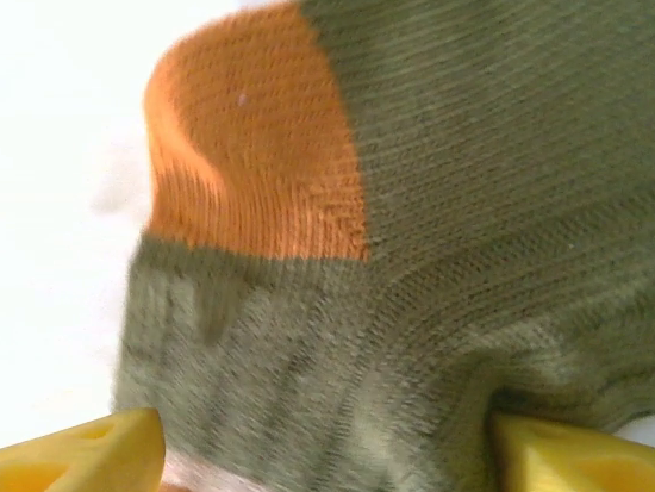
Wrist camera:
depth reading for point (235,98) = 0.08 m
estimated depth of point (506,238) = 0.08 m
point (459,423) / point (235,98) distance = 0.07 m
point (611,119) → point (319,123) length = 0.05 m
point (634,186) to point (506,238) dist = 0.02 m
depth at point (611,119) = 0.07 m
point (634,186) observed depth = 0.07 m
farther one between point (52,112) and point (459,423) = point (52,112)
